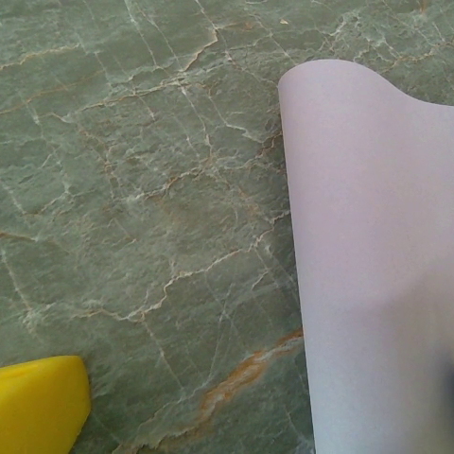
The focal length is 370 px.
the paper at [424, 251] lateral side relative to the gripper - Right
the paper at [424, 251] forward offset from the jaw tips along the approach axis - 19 millimetres
